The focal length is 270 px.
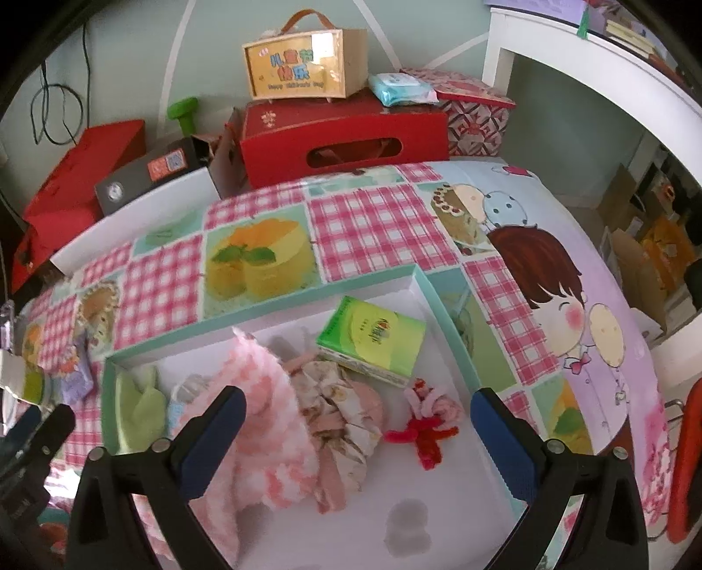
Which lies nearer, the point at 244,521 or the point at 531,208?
the point at 244,521

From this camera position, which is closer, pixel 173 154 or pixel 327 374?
pixel 327 374

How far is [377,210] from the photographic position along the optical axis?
0.876 feet

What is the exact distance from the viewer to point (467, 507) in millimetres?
134

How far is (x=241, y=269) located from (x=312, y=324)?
0.095 meters

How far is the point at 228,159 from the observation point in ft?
1.167

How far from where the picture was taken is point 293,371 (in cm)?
17.4

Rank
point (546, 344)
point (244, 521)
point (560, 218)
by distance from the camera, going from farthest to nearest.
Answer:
1. point (560, 218)
2. point (546, 344)
3. point (244, 521)

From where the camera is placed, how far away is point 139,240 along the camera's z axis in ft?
0.874

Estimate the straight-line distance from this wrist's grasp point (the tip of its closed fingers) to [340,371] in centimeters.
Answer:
4.3

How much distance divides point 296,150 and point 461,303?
0.309 metres

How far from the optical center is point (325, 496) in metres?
0.122

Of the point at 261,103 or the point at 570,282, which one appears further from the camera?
the point at 261,103

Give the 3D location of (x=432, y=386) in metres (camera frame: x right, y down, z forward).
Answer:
(0.054, 0.055, 0.179)

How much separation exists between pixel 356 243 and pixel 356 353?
0.122 m

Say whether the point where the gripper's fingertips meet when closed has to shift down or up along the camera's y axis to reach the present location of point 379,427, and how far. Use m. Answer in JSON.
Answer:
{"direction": "down", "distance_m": 0.036}

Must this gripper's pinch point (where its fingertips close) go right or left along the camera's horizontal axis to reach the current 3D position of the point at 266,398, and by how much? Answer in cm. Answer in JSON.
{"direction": "left", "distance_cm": 6.0}

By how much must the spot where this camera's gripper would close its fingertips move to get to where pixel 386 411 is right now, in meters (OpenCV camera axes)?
(0.019, 0.031, 0.039)

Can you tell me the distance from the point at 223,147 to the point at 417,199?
316mm

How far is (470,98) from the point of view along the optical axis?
1.138ft

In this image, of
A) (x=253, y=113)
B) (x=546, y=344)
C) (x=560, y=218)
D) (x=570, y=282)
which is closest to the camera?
(x=546, y=344)

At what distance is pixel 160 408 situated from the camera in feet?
0.508

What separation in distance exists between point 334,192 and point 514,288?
0.213 meters

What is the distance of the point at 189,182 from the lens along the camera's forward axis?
28.6 centimetres

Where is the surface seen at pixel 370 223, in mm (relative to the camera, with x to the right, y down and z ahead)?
(15, -85, 258)

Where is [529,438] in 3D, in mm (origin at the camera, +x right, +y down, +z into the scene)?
(56, 42, 66)

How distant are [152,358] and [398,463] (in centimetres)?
21.8
